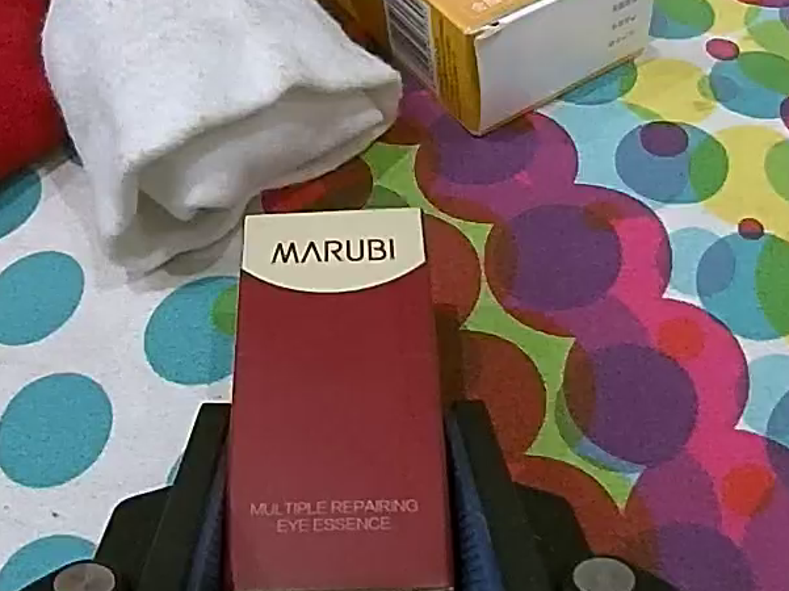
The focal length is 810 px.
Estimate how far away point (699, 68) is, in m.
0.18
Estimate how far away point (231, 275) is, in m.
0.16
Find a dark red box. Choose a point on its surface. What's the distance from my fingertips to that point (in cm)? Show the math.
Where the fingertips would meet: at (345, 448), depth ≈ 12.9 cm
Dark red box: at (340, 532), depth ≈ 9.4 cm
Ahead = object depth - fingertip depth = 9.4 - 12.9 = -3.5 cm
Right of the fingertips ≈ -0.1 cm
Down from the fingertips ≈ 0.1 cm
Straight-line distance = sqrt(ahead^2 + right^2 + down^2) = sqrt((-3.5)^2 + (-0.1)^2 + 0.1^2) = 3.5 cm
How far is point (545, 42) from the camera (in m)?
0.16
